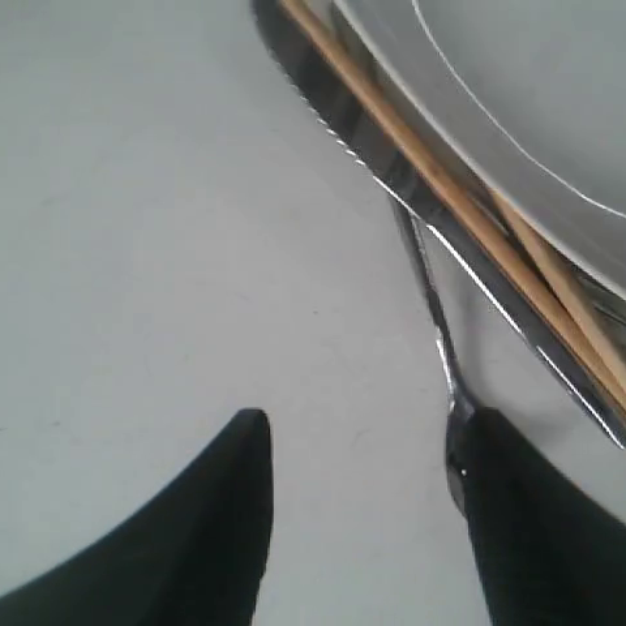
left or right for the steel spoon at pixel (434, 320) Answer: right
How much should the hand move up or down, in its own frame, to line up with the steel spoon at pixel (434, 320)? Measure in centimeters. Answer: 2.1 down
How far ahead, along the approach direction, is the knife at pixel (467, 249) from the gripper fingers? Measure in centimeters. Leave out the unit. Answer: 11.9
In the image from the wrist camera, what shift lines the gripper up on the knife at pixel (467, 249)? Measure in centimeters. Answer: 3.7 to the right, then 0.3 up
